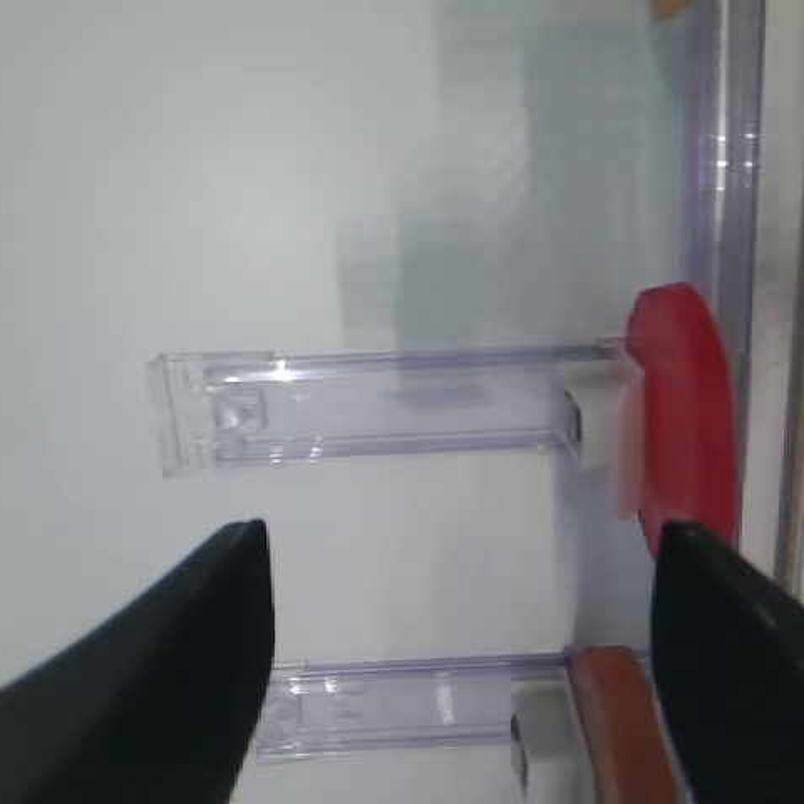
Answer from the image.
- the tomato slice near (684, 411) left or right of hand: Right
